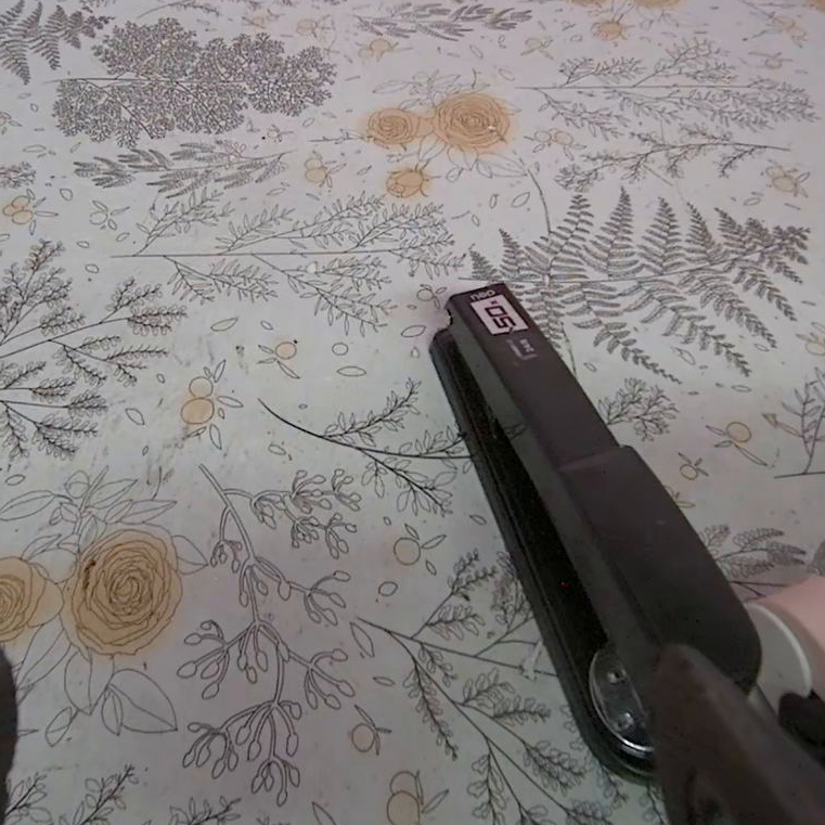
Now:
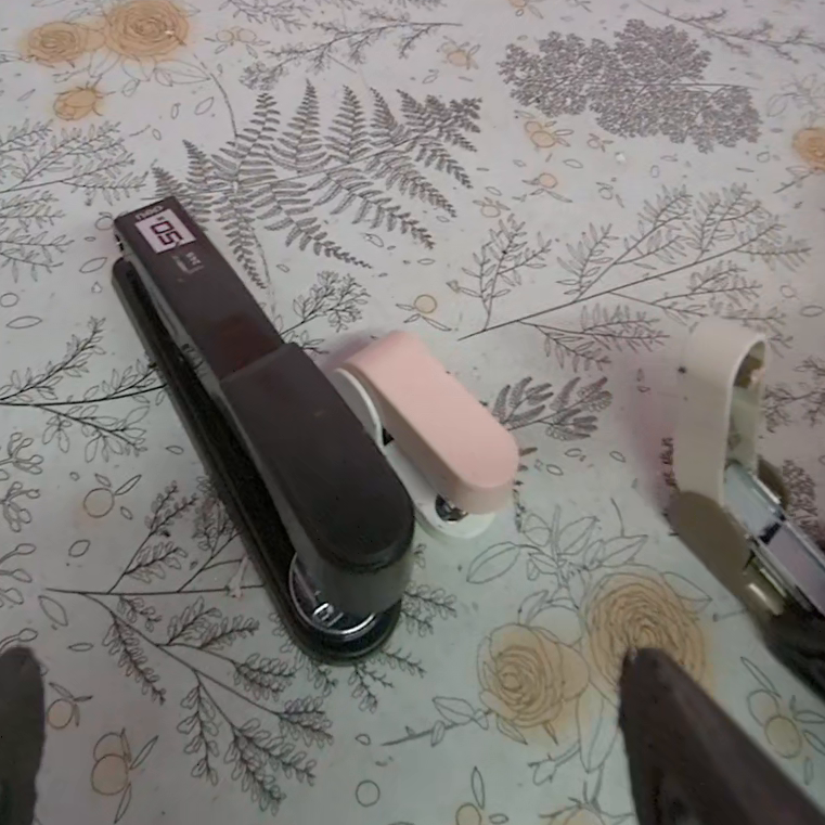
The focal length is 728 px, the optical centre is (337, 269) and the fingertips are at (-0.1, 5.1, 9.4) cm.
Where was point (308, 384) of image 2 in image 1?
[647, 489]
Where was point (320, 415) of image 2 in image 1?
[662, 524]
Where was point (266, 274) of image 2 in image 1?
[573, 370]
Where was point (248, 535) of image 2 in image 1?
[547, 621]
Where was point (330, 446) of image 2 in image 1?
[674, 556]
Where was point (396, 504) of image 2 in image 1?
[743, 633]
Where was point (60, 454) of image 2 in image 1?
[375, 498]
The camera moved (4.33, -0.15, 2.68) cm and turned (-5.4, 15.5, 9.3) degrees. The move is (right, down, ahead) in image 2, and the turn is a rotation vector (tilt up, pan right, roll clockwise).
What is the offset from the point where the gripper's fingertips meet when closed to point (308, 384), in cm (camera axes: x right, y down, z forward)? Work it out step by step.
Same point in image 1: (647, 489)
Lens distortion: small
Without the rotation = (647, 489) rotated by (5.4, -15.5, -9.3) degrees = (453, 370)
Parallax in x = 453 - 308 = 145 px
Pixels from centre = 453 - 337 = 116 px
Depth = (focal length * move right - pixels from centre * move ahead) / parallax = (728 * 4.33 - 116 * 2.68) / 145 = (3152.24 - 310.88) / 145 = 2841.36 / 145 = 19.6 cm
Right of the camera ≈ -0.8 cm
Down from the camera ≈ 2.9 cm
Offset = (right, down, depth) - fingertips = (-0.8, 2.9, 19.6) - (-0.1, 5.1, 9.4) = (-0.7, -2.2, 10.2) cm
Between the fingers? no
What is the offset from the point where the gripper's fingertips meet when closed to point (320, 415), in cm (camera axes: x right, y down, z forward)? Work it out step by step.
Same point in image 1: (662, 524)
Lens distortion: small
Without the rotation = (662, 524) rotated by (5.4, -15.5, -9.3) degrees = (469, 397)
Parallax in x = 469 - 320 = 149 px
Pixels from centre = 469 - 337 = 132 px
Depth = (focal length * move right - pixels from centre * move ahead) / parallax = (728 * 4.33 - 132 * 2.68) / 149 = (3152.24 - 353.76) / 149 = 2798.48 / 149 = 18.8 cm
Right of the camera ≈ -0.4 cm
Down from the camera ≈ 3.5 cm
Offset = (right, down, depth) - fingertips = (-0.4, 3.5, 18.8) - (-0.1, 5.1, 9.4) = (-0.3, -1.6, 9.4) cm
Between the fingers? no
